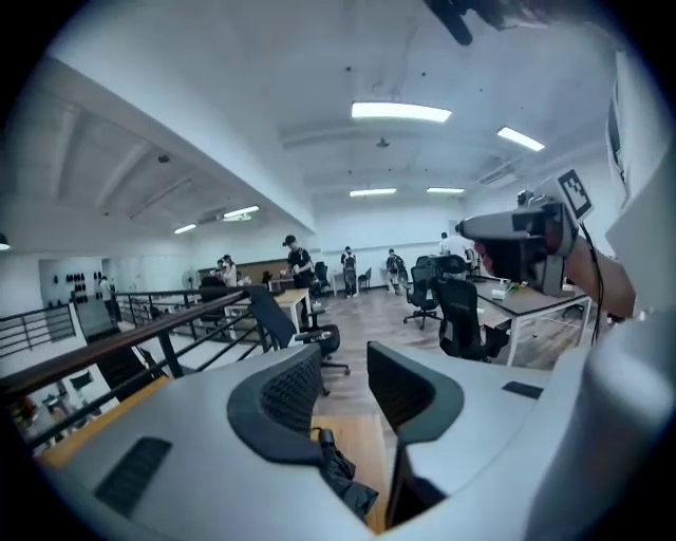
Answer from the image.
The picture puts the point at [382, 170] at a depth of 12.8 feet.
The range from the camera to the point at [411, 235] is 17.2 feet.
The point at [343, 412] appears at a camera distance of 3.4 feet.
